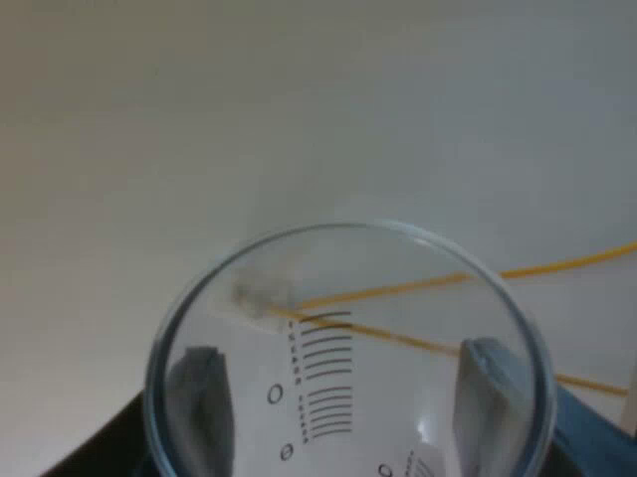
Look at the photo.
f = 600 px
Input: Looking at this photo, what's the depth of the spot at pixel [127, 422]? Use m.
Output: About 0.086 m.
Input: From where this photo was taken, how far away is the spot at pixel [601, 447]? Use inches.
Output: About 3.0 in.
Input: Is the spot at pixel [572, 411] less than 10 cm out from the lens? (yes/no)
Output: Yes.
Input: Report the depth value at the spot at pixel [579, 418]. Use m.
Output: About 0.083 m.
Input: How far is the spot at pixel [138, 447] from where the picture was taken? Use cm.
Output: About 8.0 cm.
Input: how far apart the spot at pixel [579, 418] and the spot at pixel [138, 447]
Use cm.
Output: About 5.9 cm.
